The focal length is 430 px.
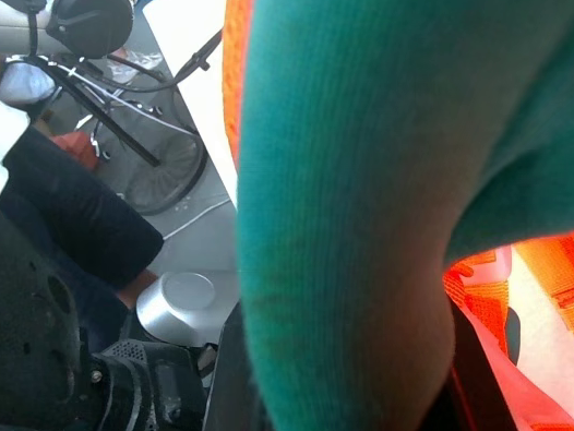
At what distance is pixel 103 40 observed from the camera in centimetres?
35.5

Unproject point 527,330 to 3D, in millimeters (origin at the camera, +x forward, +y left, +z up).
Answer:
(235, -134, -64)

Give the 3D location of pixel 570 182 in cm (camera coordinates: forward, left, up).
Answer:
(6.5, -4.4, 0.5)

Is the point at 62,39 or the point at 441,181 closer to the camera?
the point at 441,181

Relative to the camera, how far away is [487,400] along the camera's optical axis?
0.201 ft

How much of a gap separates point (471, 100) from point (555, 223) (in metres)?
0.029

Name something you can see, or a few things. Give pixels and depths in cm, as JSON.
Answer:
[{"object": "teal fabric", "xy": [377, 180], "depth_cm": 5.2}]

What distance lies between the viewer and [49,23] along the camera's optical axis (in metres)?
0.337

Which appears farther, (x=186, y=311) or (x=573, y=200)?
(x=186, y=311)

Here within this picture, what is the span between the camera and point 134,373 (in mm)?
308

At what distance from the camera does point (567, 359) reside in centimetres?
21.9

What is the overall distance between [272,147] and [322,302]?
0.021m

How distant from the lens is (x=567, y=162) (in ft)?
0.207

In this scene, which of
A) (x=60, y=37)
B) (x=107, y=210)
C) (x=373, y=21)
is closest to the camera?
(x=373, y=21)

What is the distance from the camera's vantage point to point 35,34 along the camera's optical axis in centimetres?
34.2

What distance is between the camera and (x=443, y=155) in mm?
57

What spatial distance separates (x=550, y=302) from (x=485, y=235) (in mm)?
206
